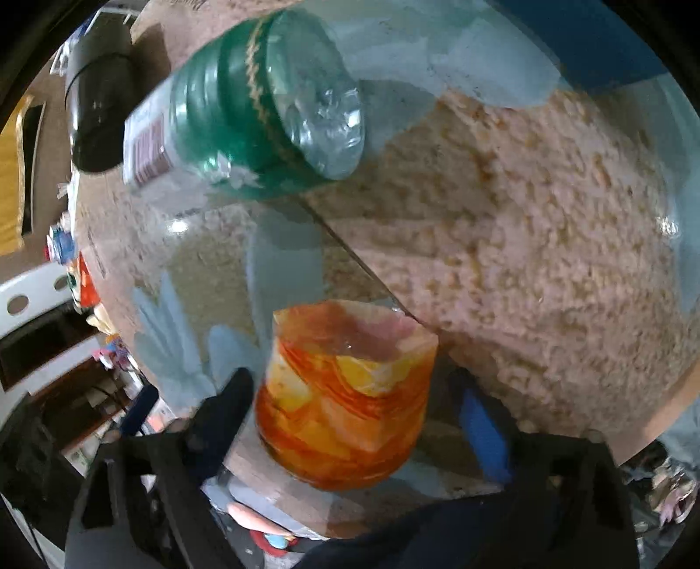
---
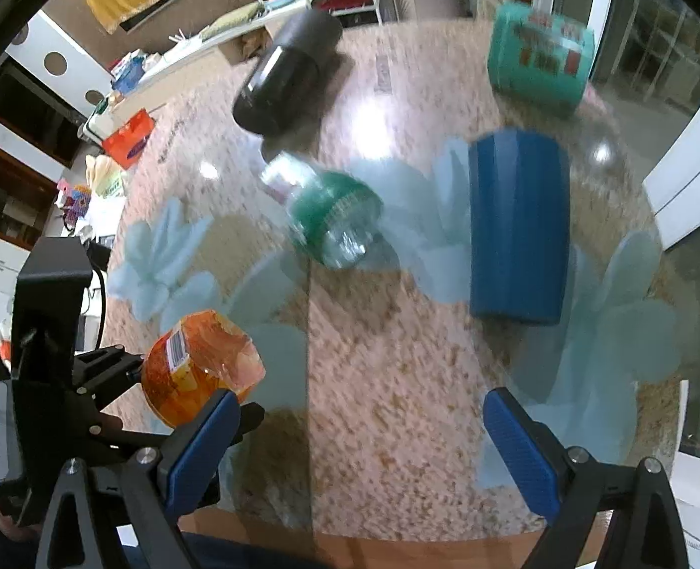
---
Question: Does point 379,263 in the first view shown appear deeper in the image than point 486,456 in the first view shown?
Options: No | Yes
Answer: Yes

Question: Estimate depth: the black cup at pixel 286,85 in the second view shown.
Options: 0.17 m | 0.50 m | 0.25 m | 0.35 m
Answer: 0.25 m

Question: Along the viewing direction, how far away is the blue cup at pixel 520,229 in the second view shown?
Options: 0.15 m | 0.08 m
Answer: 0.15 m

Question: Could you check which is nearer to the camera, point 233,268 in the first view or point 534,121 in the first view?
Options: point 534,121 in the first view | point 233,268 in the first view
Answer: point 534,121 in the first view

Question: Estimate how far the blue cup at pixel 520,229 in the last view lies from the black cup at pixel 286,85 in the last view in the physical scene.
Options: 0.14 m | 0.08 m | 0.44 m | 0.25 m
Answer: 0.25 m

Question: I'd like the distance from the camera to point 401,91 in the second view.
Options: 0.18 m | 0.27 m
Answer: 0.27 m

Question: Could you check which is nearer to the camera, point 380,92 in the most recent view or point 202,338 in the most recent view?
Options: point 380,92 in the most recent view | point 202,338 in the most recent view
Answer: point 202,338 in the most recent view

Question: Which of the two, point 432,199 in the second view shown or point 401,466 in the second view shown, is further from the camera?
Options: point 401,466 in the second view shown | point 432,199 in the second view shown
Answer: point 432,199 in the second view shown

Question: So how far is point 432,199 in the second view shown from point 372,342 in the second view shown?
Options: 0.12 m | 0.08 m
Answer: 0.12 m

